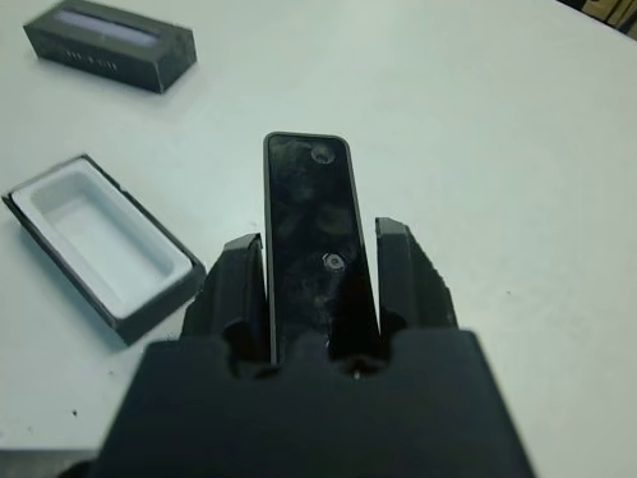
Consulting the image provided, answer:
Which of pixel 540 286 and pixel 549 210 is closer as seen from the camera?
pixel 540 286

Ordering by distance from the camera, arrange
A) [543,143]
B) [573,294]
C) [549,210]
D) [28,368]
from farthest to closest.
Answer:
[543,143] > [549,210] > [573,294] > [28,368]

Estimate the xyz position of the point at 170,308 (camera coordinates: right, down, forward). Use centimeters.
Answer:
(-7.4, 3.5, 19.0)

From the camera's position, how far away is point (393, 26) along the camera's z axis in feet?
1.262

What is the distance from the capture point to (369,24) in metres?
0.380

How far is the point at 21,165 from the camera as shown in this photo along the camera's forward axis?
0.239 metres

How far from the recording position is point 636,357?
0.207 metres

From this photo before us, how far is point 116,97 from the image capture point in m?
0.284

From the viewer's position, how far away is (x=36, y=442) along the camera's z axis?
157mm

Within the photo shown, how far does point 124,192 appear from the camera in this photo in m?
0.208

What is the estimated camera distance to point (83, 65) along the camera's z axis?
0.955 feet

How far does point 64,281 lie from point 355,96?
0.244 metres

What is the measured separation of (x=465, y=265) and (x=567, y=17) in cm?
39.1

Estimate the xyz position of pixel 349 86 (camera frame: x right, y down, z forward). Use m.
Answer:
(0.026, -0.127, 0.321)

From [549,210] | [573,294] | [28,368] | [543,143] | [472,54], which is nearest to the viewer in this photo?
[28,368]

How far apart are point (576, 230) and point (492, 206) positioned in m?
0.058

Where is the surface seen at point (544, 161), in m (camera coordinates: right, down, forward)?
(0.174, -0.059, 0.292)

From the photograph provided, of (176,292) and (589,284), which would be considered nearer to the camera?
(176,292)

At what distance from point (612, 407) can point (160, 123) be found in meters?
0.324

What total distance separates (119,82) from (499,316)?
312 millimetres

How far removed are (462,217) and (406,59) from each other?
18.1 centimetres

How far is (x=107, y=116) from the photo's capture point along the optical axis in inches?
10.70
